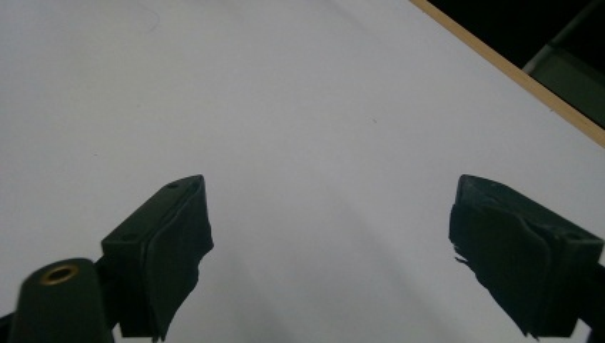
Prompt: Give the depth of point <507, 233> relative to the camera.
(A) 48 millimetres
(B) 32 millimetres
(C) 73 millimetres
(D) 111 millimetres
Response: (C) 73 millimetres

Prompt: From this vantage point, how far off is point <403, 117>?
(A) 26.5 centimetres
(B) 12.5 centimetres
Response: (A) 26.5 centimetres

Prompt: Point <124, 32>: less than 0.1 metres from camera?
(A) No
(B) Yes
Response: (A) No

